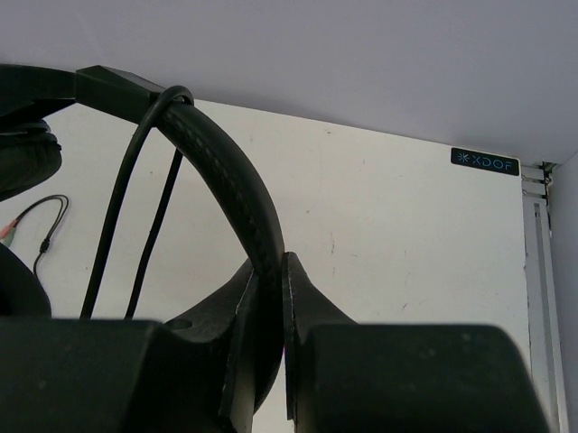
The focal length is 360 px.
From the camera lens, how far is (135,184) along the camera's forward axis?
1.870 feet

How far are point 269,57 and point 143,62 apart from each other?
0.787 feet

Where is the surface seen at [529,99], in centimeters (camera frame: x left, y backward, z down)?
(-33.7, -49.0, -17.1)

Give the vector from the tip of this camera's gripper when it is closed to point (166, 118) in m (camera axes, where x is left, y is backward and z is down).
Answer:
(0.029, 0.048, -0.046)

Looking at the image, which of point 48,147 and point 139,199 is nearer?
point 48,147

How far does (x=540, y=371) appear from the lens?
0.03m

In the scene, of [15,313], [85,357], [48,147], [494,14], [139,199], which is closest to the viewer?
[85,357]

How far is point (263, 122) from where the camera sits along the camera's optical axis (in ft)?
2.04

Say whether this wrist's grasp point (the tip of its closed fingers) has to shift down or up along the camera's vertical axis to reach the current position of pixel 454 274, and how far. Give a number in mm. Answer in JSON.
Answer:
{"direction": "down", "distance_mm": 59}

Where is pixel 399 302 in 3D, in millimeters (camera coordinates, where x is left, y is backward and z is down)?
(-151, -484, 111)

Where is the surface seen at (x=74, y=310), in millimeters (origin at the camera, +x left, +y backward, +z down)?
(297, -484, 123)

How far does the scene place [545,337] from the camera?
1.536ft

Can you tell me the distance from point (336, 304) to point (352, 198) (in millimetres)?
169

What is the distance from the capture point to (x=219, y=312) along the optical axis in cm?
8.8

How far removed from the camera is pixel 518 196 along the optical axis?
0.55 metres

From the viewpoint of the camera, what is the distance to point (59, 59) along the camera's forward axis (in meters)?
0.65

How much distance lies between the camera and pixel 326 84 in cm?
55.6

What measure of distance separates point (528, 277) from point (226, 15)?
568 millimetres

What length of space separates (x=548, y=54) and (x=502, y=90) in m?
0.07

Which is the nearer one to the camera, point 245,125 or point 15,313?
point 15,313

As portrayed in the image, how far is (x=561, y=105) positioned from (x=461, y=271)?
26.9 cm

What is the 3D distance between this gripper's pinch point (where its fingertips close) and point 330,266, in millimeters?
367

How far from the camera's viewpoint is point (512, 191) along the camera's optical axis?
55.6cm

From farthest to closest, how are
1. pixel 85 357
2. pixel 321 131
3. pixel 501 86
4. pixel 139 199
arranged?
pixel 321 131 > pixel 139 199 > pixel 501 86 > pixel 85 357

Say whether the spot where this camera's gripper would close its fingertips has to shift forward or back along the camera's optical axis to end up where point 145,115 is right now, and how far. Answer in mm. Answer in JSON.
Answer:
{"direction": "back", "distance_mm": 49}

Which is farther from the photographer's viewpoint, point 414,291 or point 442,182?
point 442,182

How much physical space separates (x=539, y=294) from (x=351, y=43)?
44.0 cm
